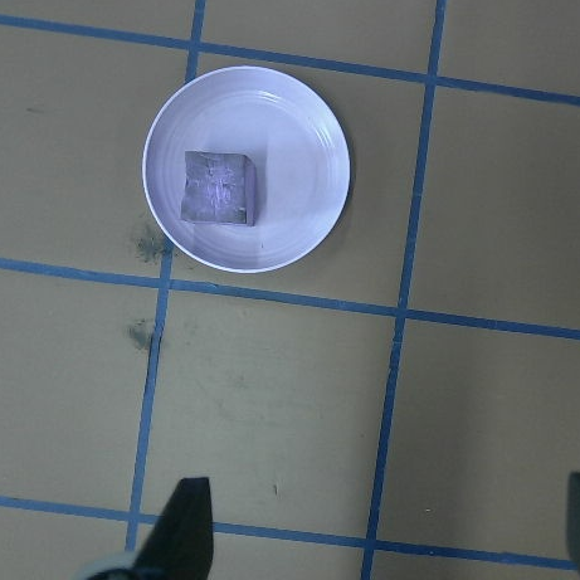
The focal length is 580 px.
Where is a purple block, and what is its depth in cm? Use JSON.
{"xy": [219, 180], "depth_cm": 52.3}
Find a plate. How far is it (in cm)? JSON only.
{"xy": [253, 111], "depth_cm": 58.1}
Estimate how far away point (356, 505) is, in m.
0.592
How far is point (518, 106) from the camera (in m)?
0.595
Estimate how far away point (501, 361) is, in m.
0.596
